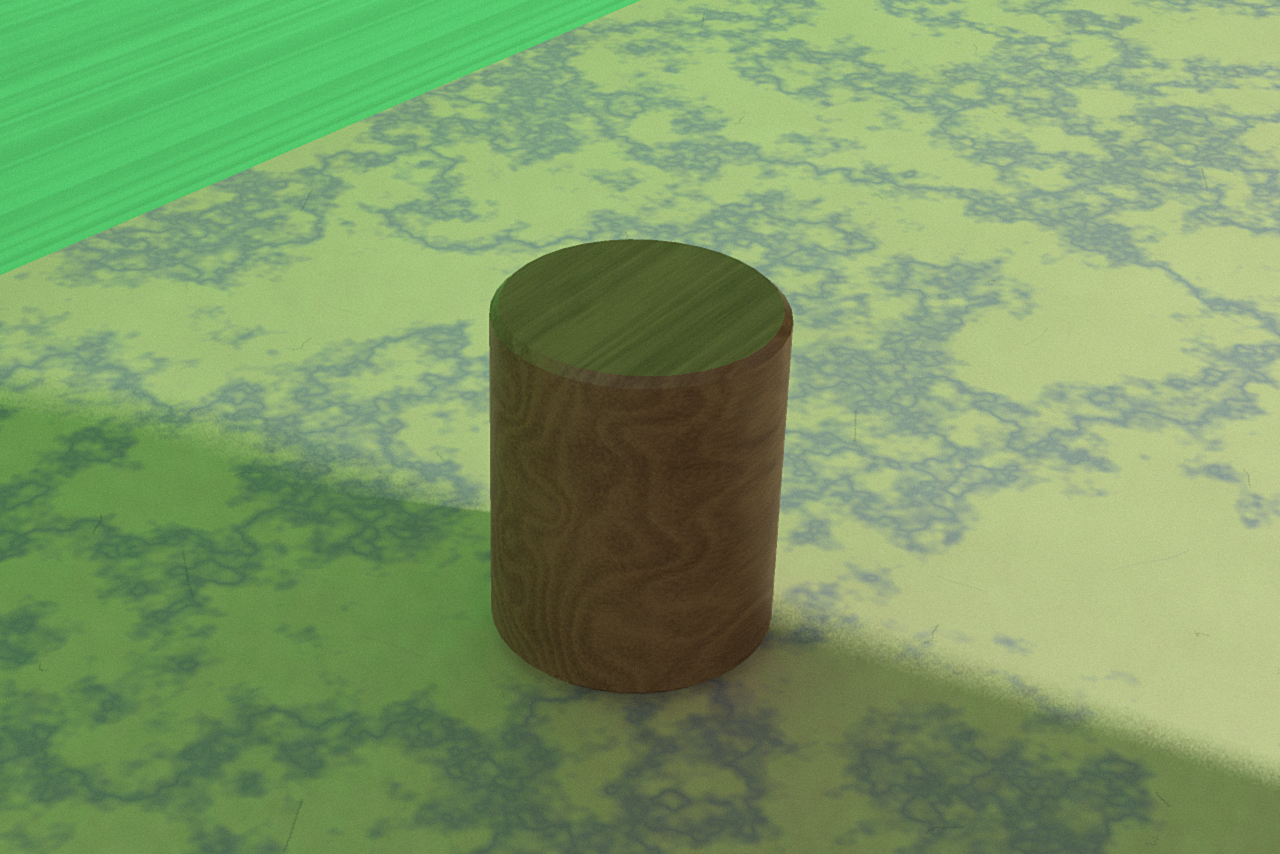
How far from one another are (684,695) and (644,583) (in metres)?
0.02

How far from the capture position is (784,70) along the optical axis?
0.59 metres

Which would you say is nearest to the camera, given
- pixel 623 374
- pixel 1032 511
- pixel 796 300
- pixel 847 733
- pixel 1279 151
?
pixel 623 374

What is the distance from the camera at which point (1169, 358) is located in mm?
467

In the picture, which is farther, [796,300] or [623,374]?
[796,300]

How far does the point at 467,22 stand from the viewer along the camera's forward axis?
57.6cm

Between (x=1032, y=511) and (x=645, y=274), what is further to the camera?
(x=1032, y=511)

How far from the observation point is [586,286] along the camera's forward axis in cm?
35.9

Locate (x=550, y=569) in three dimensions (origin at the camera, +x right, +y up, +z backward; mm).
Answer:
(-14, -23, -357)

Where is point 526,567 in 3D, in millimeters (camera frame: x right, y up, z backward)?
(-18, -23, -361)

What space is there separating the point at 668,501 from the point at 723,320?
3.0cm

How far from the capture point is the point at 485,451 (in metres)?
0.43

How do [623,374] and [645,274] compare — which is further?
[645,274]

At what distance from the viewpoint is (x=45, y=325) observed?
0.46 m

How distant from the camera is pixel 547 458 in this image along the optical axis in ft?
1.14

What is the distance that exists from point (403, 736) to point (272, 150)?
0.22 metres

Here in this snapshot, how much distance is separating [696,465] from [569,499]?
0.068 ft

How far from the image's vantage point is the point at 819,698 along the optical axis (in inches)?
14.44

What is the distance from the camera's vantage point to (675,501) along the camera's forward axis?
346 millimetres

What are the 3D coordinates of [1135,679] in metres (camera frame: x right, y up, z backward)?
(0.082, -0.042, -0.374)

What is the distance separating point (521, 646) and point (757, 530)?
1.74 inches

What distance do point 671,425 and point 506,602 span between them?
0.05 metres

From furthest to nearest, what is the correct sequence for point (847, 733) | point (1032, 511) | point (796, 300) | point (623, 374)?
point (796, 300) → point (1032, 511) → point (847, 733) → point (623, 374)
